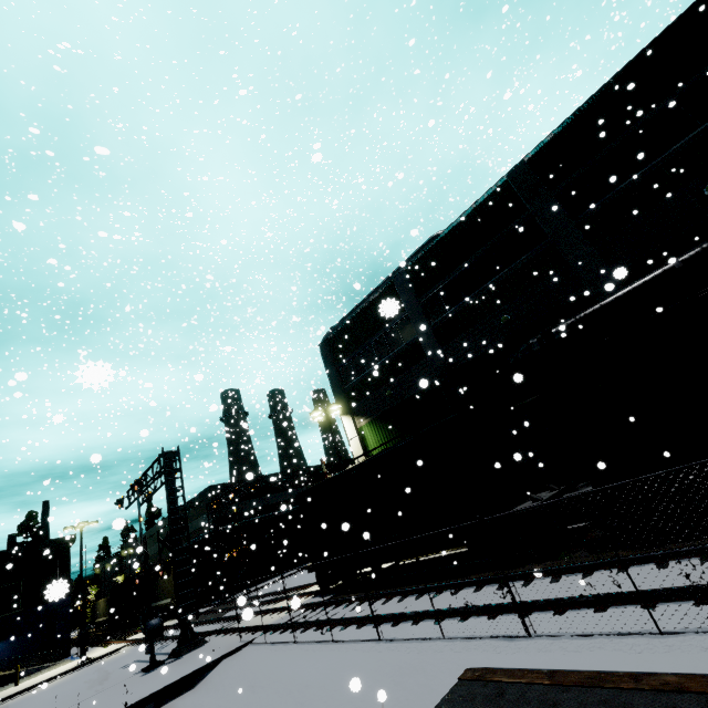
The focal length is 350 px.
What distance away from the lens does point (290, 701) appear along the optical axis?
7.89 meters

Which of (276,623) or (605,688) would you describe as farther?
(276,623)

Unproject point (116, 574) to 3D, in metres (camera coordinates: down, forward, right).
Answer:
(46.52, 74.62, -50.02)

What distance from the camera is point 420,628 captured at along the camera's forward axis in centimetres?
865

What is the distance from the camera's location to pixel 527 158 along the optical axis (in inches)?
655

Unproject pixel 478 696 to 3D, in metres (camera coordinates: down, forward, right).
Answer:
(2.98, 3.08, 1.08)

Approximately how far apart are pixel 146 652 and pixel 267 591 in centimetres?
1751

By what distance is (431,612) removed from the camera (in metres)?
9.00

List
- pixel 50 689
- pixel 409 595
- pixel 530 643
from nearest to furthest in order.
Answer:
pixel 530 643, pixel 409 595, pixel 50 689

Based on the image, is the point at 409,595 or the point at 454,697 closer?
the point at 454,697

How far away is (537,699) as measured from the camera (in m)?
2.77

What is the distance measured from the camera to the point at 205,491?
39750 mm

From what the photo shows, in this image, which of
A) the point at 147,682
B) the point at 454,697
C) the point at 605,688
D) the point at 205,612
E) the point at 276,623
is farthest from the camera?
the point at 205,612

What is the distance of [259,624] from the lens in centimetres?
1608

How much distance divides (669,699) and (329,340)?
24.5 m

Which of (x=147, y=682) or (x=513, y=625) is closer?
(x=513, y=625)

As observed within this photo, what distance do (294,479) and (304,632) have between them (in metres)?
35.4

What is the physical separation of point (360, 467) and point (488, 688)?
1295cm

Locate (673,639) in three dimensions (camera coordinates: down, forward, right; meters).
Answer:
(4.09, 5.06, 4.56)

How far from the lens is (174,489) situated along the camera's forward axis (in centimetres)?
1845

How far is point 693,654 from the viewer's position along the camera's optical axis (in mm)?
4684

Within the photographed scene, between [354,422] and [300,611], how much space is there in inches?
423

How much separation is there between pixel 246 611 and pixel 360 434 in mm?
17713
